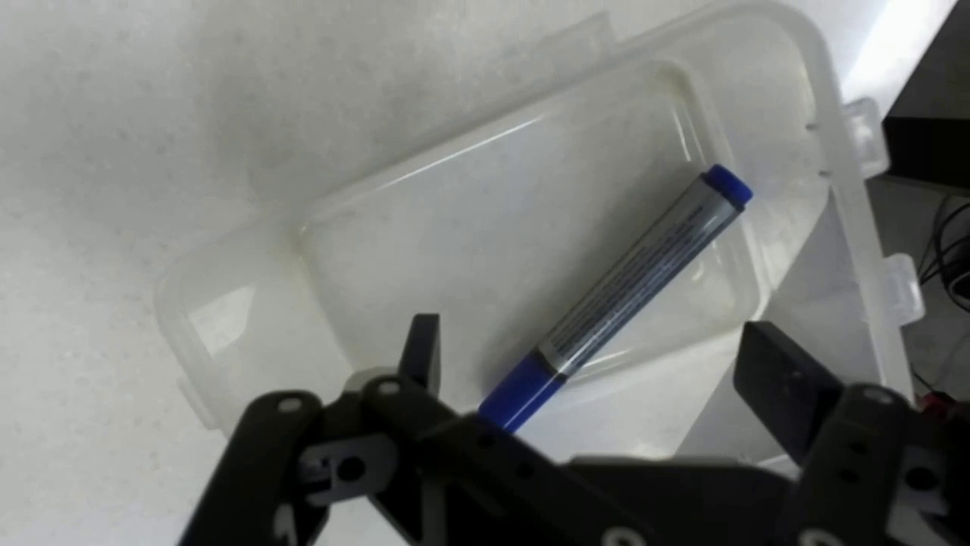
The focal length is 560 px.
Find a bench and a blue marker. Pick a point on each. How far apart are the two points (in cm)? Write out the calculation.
Bench: at (99, 249), depth ≈ 22.5 cm
Blue marker: at (633, 284), depth ≈ 19.7 cm
Gap across the image ≈ 20.9 cm
Depth gap = 22.5 - 19.7 = 2.8 cm
Distance = √(gap across the image² + depth gap²) = √(20.9² + 2.8²) = 21.1 cm
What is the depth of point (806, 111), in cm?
19.1
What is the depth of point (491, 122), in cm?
19.9
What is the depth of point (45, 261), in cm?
22.8
